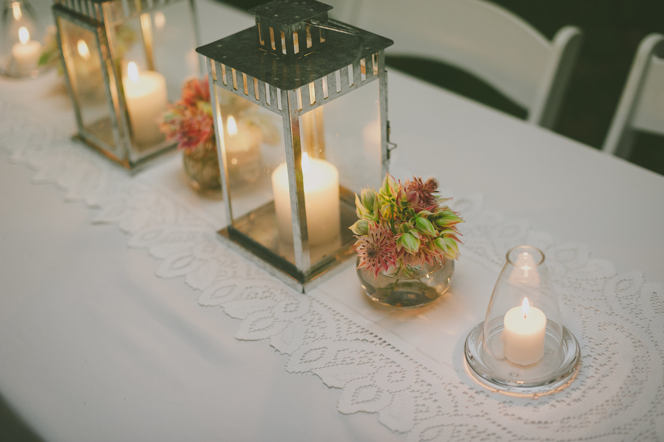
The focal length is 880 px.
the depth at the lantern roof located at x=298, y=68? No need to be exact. Its depth is about 90 cm.
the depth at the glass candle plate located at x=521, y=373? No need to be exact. Its depth is about 86 cm.
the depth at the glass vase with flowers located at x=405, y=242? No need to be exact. Its depth is about 87 cm.
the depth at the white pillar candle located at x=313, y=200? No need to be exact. Its depth is about 96 cm.
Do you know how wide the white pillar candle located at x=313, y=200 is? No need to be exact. Looks like 7 cm.
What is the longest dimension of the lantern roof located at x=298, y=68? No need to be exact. I'd say 20 cm.
